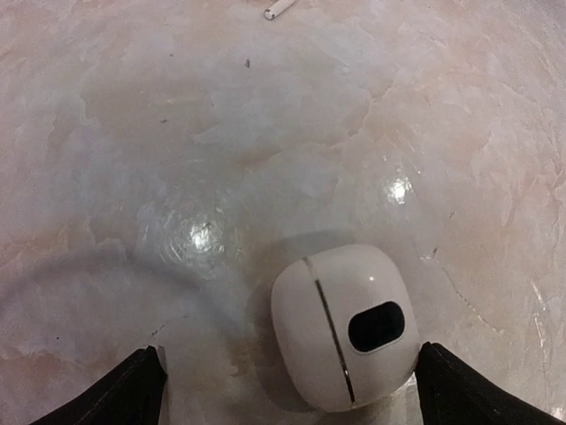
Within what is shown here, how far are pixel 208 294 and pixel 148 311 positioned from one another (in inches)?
0.93

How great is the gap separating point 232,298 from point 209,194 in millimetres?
39

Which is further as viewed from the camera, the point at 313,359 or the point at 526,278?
the point at 526,278

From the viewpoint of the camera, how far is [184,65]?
126 millimetres

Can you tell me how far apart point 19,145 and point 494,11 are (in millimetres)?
323

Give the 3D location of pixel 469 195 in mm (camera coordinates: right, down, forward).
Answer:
(85, -8, 126)

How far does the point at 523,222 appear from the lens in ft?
0.41

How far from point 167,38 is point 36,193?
0.310 ft

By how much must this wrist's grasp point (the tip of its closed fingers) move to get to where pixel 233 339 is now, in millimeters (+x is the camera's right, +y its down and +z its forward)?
(-19, -6, 8)

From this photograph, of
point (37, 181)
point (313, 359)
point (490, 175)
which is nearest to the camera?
point (313, 359)

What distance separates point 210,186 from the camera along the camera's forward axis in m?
0.12

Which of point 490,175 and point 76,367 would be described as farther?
point 490,175

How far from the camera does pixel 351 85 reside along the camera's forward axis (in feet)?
0.43

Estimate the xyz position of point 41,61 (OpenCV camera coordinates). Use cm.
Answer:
(-13.3, -8.3, 12.1)

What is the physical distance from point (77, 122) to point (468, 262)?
0.600 feet

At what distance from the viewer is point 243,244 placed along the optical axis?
0.364ft

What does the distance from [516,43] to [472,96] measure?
0.317 ft

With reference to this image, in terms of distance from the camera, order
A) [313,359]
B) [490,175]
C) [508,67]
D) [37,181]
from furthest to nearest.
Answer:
[508,67] > [490,175] > [37,181] > [313,359]

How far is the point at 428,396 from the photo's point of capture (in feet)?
0.28

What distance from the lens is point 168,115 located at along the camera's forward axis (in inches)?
4.70

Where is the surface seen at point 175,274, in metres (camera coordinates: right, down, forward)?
(-0.039, 0.022, 0.106)

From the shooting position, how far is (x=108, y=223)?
0.351 feet

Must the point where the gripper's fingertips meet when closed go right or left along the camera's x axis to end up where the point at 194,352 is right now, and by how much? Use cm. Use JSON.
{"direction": "left", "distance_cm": 3.3}

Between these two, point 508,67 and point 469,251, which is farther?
point 508,67

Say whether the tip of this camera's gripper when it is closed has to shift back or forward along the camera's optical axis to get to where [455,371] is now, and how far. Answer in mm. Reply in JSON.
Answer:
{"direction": "back", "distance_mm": 23}

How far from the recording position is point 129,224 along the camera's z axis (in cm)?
10.8

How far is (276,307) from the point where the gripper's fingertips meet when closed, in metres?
0.02
